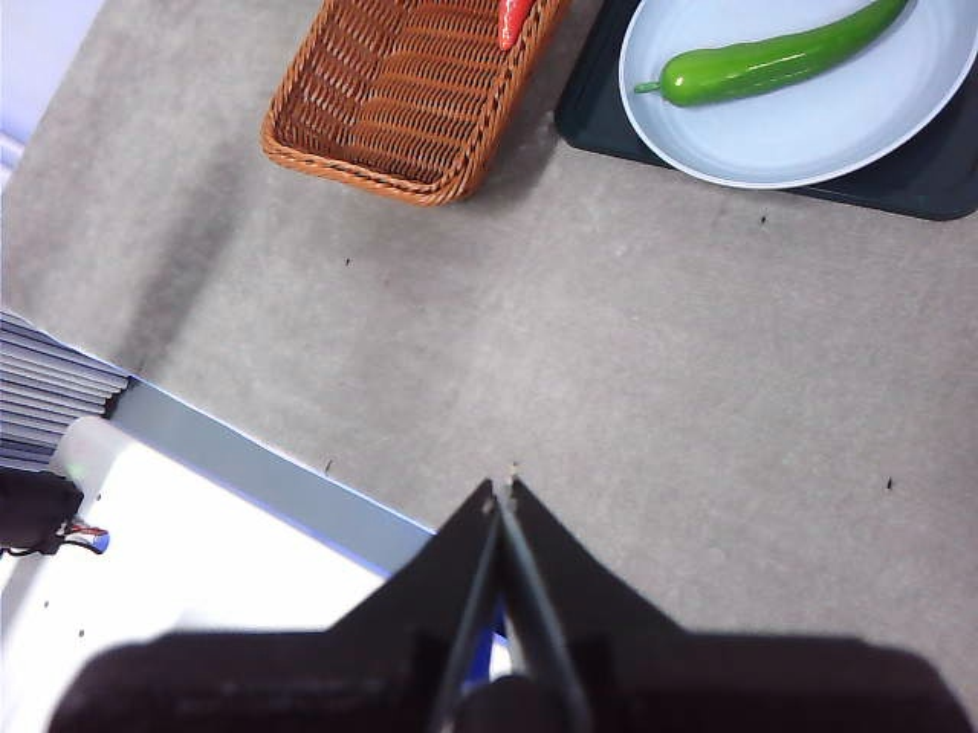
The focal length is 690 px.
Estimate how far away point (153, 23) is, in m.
0.722
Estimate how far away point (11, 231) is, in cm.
72.3
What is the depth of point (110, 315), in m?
0.623
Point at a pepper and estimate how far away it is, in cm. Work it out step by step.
Location: (772, 63)
Endpoints: (768, 39), (781, 87)
Apparent size = √((781 − 768)² + (87 − 39)²) = 50 px
Physical size ≈ 2.9 cm
Distance = focal length × physical size / apparent size = 690 × 2.9 / 50 = 40.0 cm
